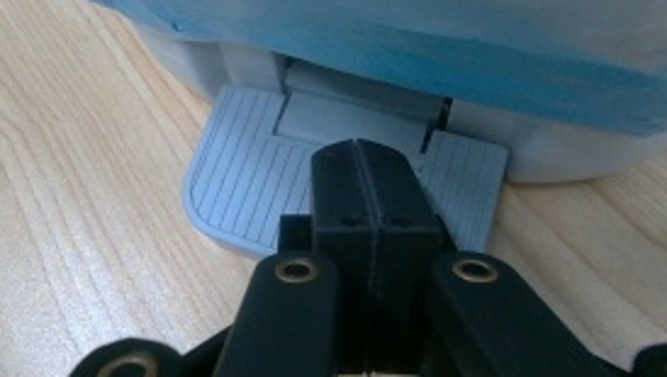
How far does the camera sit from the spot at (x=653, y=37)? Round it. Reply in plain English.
The spot at (x=653, y=37) sits about 6 centimetres away.

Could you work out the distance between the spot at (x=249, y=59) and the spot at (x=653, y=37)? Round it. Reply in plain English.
My estimate is 7 centimetres.

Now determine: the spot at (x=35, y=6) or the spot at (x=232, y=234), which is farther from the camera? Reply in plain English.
The spot at (x=35, y=6) is further.

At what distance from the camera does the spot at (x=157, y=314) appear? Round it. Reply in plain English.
It's 12 centimetres away.

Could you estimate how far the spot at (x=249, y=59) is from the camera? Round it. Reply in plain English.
The depth is 11 centimetres.

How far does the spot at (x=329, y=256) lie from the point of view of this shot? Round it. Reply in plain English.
8 centimetres from the camera.

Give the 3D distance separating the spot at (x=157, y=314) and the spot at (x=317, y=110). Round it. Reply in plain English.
Roughly 6 centimetres.

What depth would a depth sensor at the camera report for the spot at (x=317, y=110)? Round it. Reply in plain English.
The depth is 12 centimetres.

